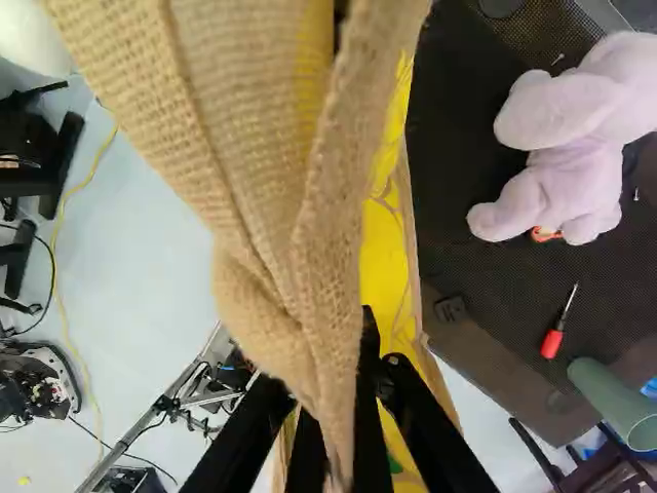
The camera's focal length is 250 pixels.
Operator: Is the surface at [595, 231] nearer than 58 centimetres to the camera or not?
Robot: yes
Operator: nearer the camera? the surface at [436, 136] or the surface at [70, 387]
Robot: the surface at [436, 136]
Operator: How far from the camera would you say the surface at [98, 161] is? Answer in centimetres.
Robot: roughly 116.3 centimetres
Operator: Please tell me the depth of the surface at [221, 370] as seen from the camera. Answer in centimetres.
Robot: roughly 79.8 centimetres
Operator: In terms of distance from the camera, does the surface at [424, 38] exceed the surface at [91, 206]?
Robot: no
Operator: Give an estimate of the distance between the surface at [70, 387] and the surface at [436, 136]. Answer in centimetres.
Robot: roughly 240.3 centimetres
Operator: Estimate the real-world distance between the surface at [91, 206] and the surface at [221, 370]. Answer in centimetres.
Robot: roughly 115.8 centimetres
